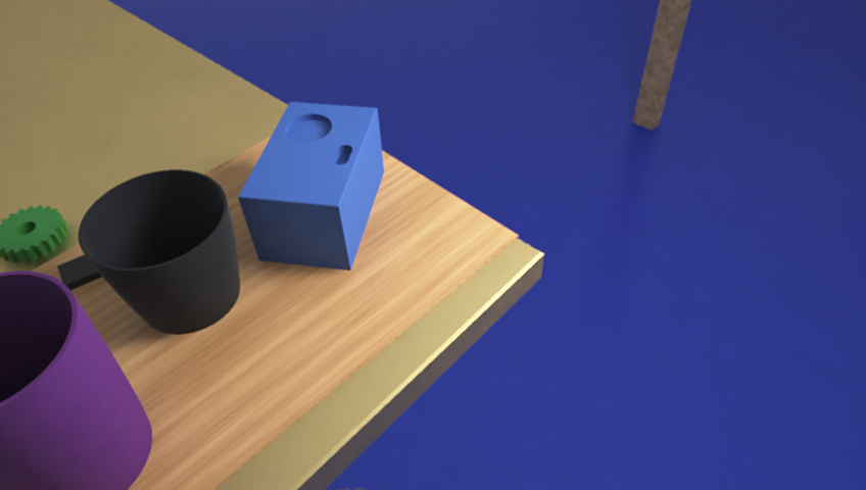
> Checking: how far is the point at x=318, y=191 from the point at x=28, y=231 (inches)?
9
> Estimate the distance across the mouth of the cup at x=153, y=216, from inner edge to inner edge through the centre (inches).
3
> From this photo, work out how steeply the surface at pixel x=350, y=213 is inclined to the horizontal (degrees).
90
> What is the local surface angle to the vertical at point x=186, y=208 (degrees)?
7
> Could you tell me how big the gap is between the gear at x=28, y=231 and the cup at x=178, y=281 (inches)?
3
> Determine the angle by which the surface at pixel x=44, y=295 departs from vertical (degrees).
0
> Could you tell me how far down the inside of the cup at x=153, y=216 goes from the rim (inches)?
3
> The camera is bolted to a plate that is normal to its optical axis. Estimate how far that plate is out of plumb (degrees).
47
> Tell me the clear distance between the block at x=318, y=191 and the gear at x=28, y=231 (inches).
6
